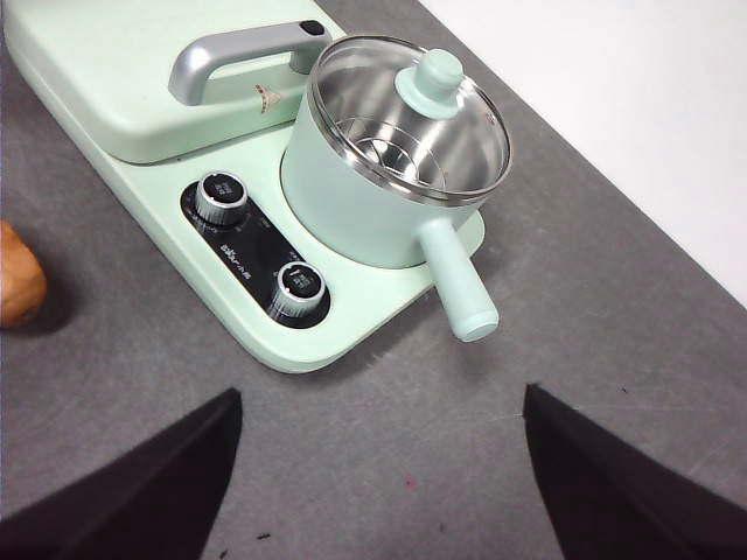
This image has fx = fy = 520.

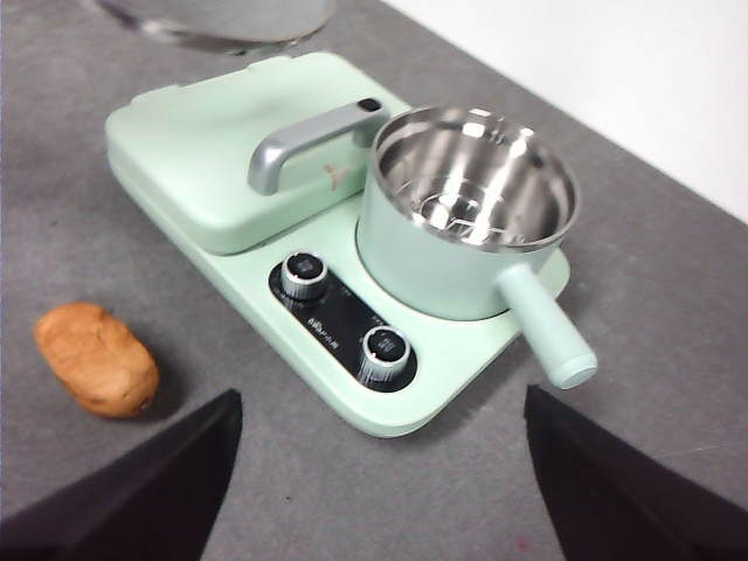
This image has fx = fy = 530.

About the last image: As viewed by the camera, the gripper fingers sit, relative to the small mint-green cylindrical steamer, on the left.
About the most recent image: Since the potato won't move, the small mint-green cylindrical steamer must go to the left in the image to meet it.
